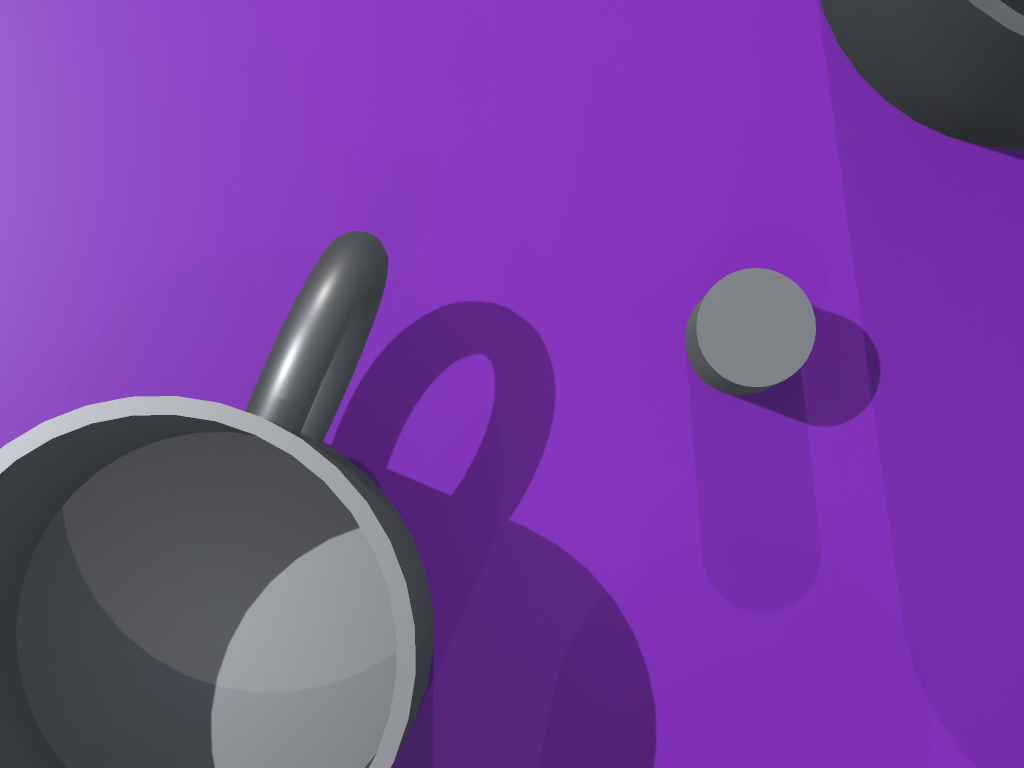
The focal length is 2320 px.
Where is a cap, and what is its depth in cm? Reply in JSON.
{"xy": [750, 331], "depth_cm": 41.8}
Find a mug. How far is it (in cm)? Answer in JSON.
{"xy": [214, 569], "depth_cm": 44.0}
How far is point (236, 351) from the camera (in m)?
0.45
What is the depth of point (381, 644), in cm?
43.9
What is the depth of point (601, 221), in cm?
44.8
